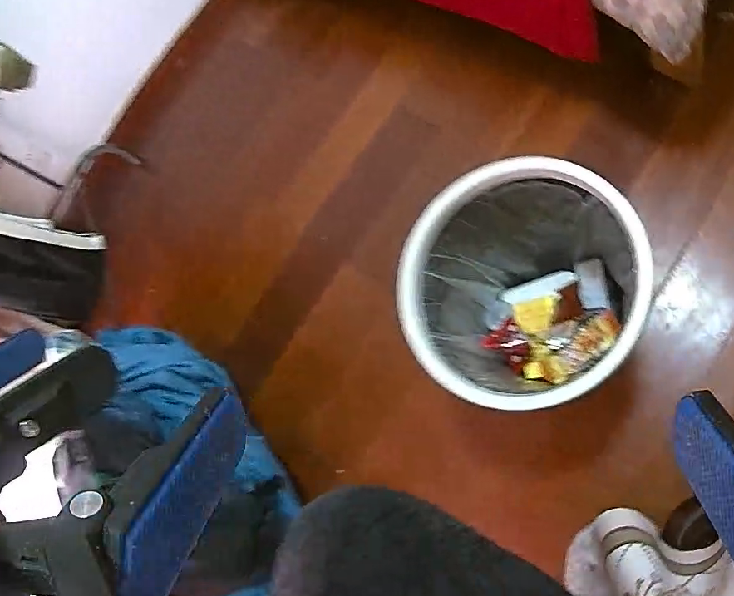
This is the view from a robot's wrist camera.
Q: Compute the depth of the round white trash bin near (414, 340) in camera coordinates. I need it in centimeters. Number only.
A: 50.7
Q: Compute the depth of the spot at (125, 441) in camera coordinates. I need it in centimeters. Number only.
A: 68.3
Q: Compute the depth of the spot at (445, 333) in camera coordinates. I need it in centimeters. Number only.
A: 54.7
Q: Compute the depth of the spot at (688, 448) in camera coordinates. I need it in centimeters. Number only.
A: 9.6
Q: Compute the depth of the spot at (327, 24) in camera coordinates. I need it in centimeters. Number only.
A: 117.2
Q: Compute the depth of the spot at (630, 218) in camera coordinates. I need it in centimeters. Number only.
A: 41.7
Q: What is the depth separation between the spot at (42, 470) and the spot at (283, 37), the farther of the two? I need it in centimeters. Number only.
A: 40.6
